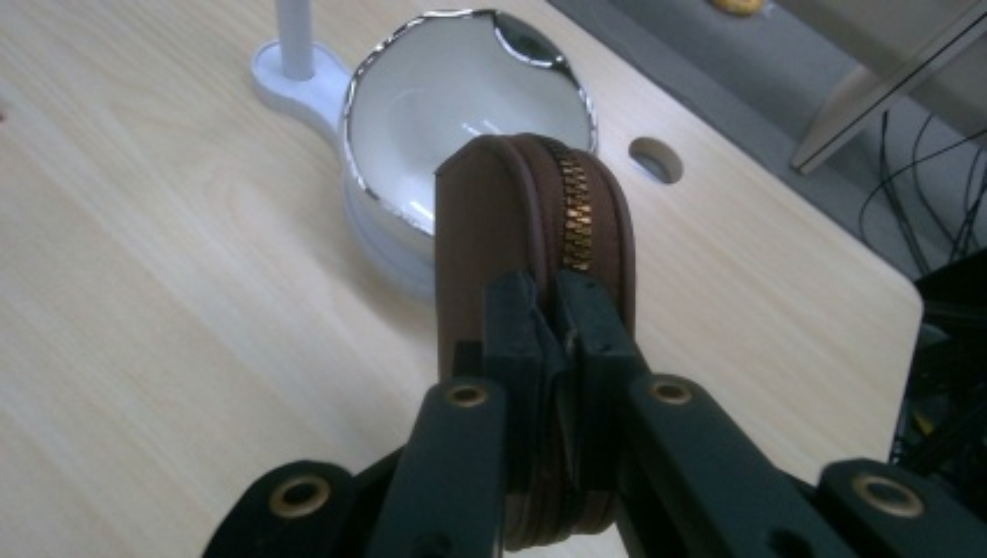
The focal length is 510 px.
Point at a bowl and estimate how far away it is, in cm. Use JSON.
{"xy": [466, 75], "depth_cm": 27.8}
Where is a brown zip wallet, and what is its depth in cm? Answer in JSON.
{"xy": [531, 215], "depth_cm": 12.0}
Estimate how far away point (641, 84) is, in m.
0.459
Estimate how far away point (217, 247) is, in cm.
28.0
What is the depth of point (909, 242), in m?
1.544
